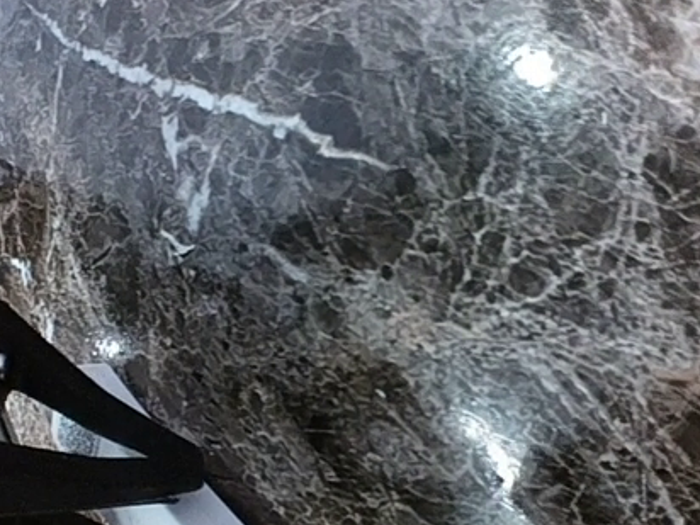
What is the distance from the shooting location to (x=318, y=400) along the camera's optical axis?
0.473ft

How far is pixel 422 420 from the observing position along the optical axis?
12.6 centimetres

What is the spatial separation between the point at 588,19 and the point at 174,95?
133 mm

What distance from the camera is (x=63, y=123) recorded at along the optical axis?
238 millimetres

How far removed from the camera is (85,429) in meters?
0.15

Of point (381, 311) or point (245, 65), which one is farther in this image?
point (245, 65)

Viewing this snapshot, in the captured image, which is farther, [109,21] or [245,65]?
[109,21]

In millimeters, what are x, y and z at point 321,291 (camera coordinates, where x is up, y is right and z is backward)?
(-7, -7, -144)

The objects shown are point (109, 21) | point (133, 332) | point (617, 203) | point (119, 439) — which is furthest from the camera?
point (109, 21)

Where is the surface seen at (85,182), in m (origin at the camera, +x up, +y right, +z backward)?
(0.033, -0.108, -0.220)

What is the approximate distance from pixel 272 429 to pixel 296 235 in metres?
0.05

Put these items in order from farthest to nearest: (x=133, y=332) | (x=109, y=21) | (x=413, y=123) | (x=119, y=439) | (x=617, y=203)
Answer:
(x=109, y=21) → (x=133, y=332) → (x=119, y=439) → (x=413, y=123) → (x=617, y=203)

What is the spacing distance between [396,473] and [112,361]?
12.6 centimetres

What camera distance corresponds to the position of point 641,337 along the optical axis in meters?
0.10

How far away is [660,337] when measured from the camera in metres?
0.10

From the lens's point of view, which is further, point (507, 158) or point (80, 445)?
point (80, 445)

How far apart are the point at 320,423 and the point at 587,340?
71mm

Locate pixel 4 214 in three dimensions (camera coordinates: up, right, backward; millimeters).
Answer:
(28, -191, -283)

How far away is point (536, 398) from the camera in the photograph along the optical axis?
0.11m

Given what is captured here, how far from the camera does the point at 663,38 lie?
95 millimetres

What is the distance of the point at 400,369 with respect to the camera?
129 millimetres

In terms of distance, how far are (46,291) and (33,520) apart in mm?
110

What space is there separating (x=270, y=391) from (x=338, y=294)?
36 mm
